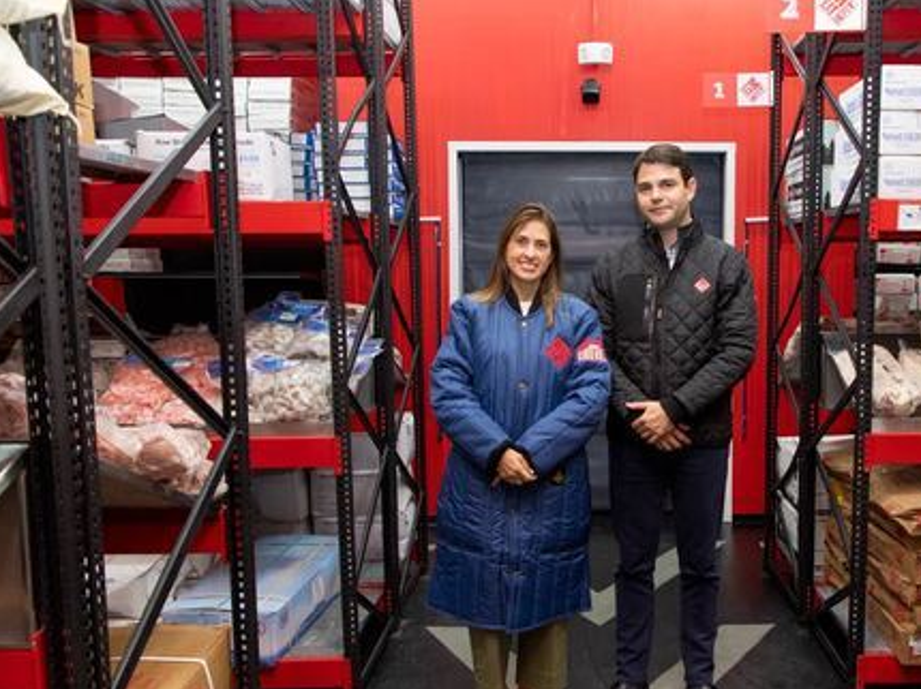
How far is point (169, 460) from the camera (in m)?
1.996
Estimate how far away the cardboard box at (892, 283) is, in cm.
447.7
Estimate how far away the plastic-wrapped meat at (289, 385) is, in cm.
320.3
